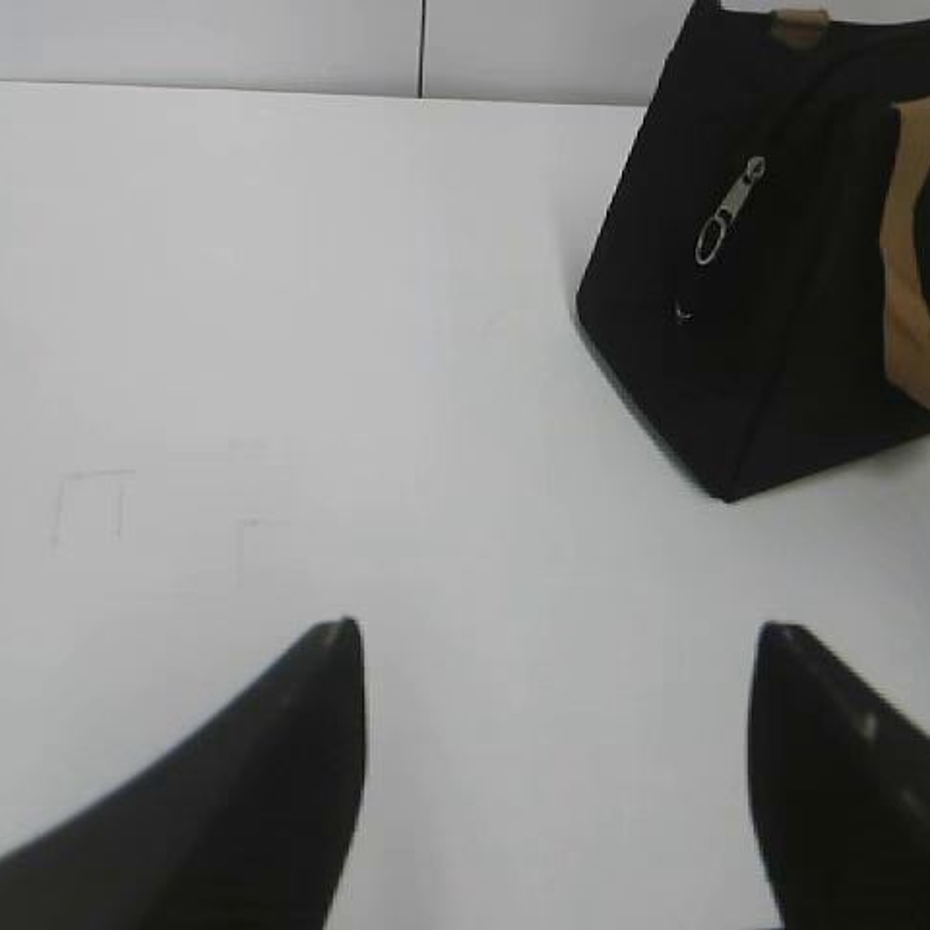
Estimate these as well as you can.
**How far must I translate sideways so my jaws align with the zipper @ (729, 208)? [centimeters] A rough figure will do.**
Estimate: 7 centimeters right.

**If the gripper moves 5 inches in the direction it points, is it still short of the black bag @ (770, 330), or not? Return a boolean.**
True

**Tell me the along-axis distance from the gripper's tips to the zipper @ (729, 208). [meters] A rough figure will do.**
The zipper @ (729, 208): 0.29 meters.

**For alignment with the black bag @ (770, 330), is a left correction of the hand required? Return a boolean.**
False

